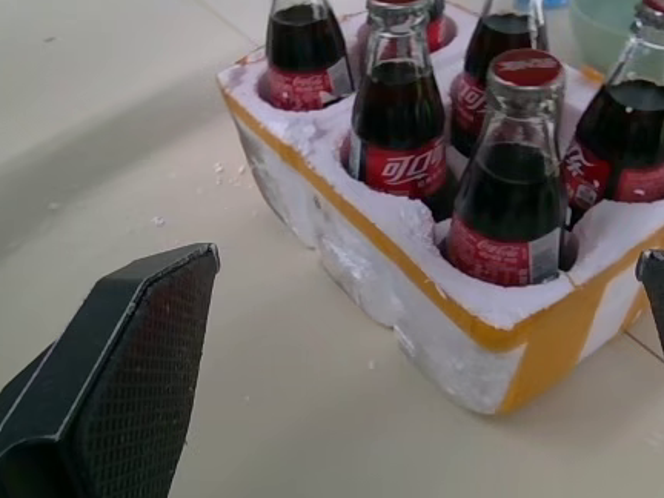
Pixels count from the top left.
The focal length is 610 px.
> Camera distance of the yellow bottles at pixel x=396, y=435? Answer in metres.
I can't find the yellow bottles in this picture.
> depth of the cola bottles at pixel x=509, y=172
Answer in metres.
Around 0.232 m.
